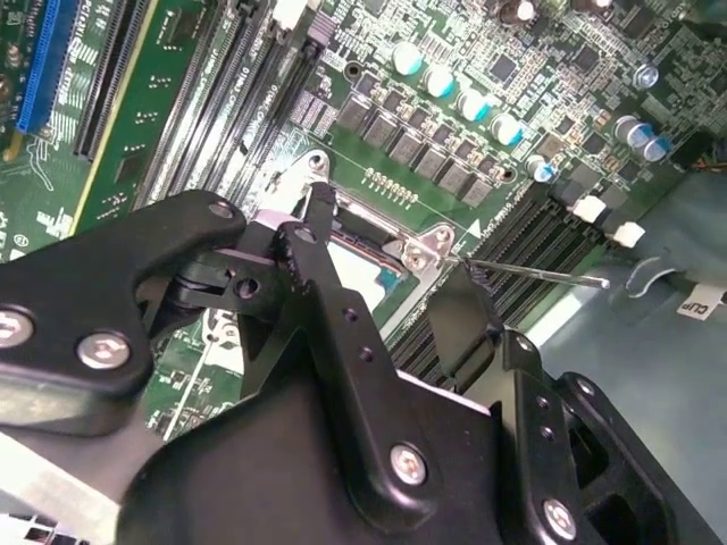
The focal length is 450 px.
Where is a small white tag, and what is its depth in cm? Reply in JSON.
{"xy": [705, 298], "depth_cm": 14.2}
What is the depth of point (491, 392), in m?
0.102
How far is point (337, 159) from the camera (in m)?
0.159
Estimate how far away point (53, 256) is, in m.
0.067
